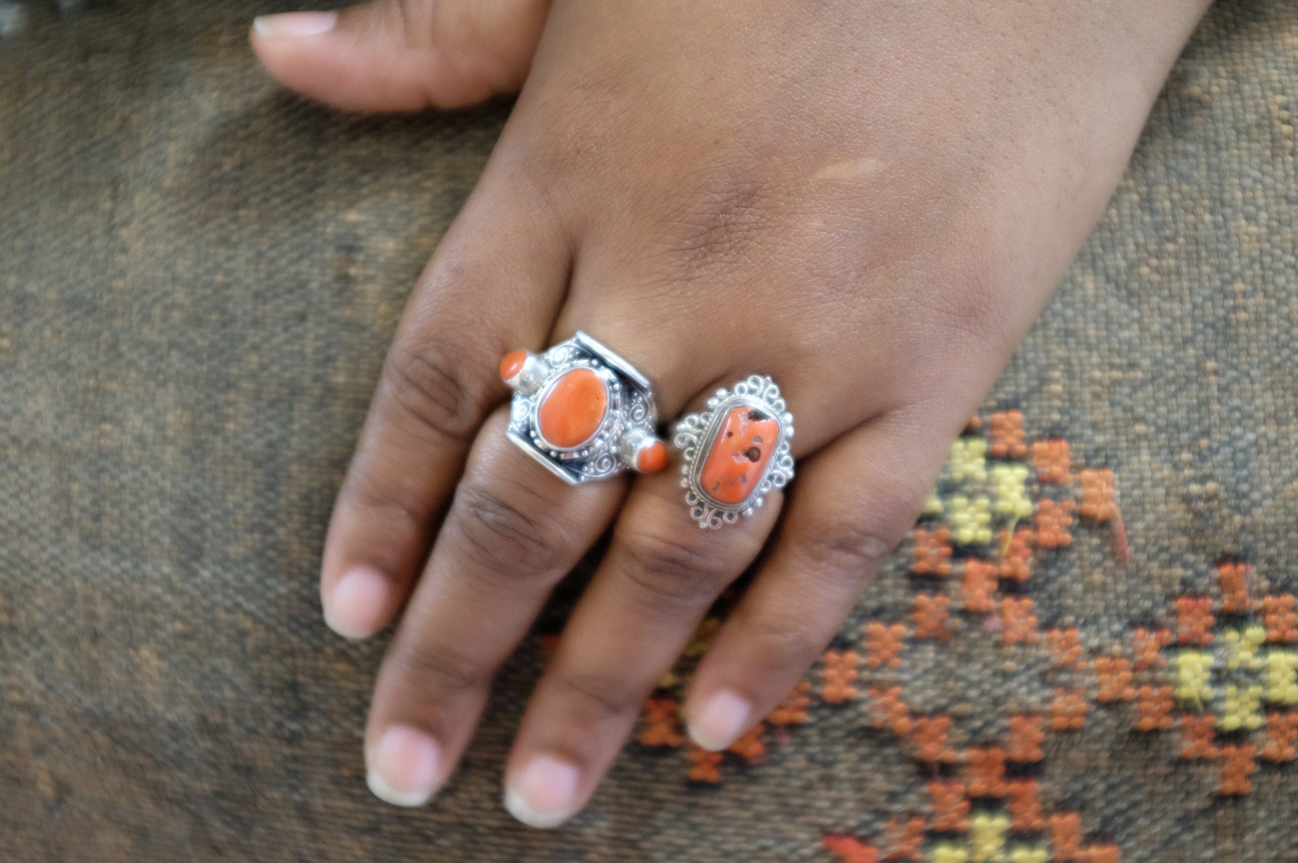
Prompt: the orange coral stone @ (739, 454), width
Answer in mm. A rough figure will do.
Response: 9 millimeters.

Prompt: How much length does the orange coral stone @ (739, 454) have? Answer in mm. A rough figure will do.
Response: 16 millimeters.

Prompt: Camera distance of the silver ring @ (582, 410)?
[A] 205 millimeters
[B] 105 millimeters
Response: [A] 205 millimeters

